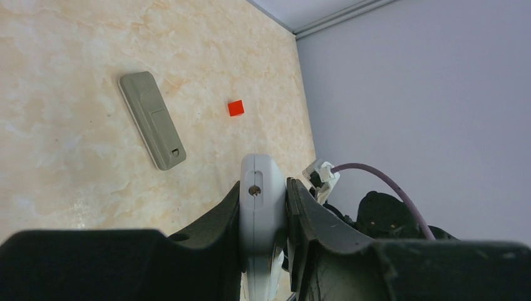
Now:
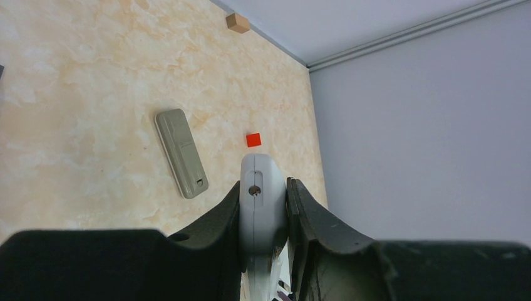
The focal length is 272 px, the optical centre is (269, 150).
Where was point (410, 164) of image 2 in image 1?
[402, 131]
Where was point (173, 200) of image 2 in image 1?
[147, 173]
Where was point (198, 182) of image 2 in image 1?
[174, 151]
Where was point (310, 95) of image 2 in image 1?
[298, 63]
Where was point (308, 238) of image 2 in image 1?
on the gripper
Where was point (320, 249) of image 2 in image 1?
on the gripper
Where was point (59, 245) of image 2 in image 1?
on the gripper
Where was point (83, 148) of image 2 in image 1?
[29, 113]
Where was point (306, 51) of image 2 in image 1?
[292, 16]
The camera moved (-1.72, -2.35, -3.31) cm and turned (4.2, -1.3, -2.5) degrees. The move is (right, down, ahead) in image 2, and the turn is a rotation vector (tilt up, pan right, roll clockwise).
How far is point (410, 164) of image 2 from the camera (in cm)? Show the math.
Match in image 1: (402, 131)
Lens distortion: small
With the camera's turn undone = (402, 131) rotated by (-4.2, 1.3, 2.5) degrees = (410, 157)
Shift in y = 157 - 164 = -7 px, too small to triangulate
Depth ~ 82.5 cm
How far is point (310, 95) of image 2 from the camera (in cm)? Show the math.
Match in image 1: (298, 63)
Lens distortion: small
With the camera's turn undone = (298, 63) rotated by (-4.2, 1.3, 2.5) degrees = (307, 86)
Shift in y = 86 - 95 = -9 px, too small to triangulate
Depth ~ 93.2 cm
